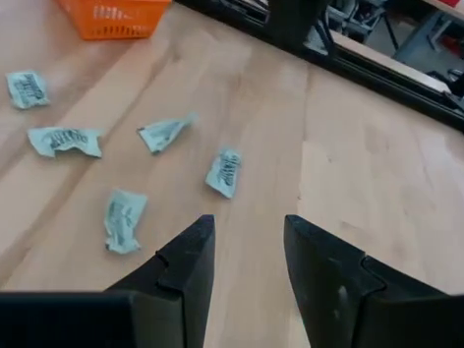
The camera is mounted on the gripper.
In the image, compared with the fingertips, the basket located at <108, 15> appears higher.
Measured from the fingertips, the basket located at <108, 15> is 34 centimeters away.
